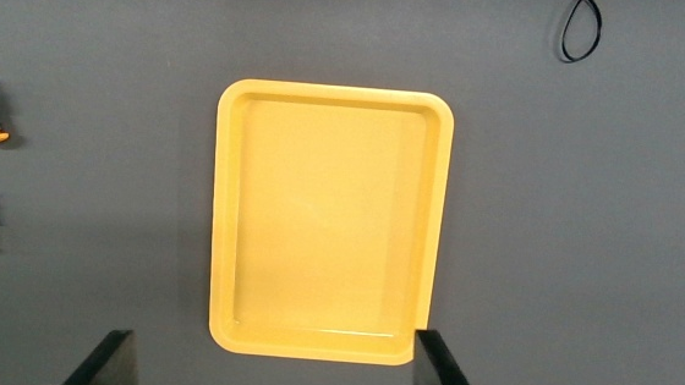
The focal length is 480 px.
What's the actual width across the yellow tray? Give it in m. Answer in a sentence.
For the yellow tray, the width is 0.260 metres.
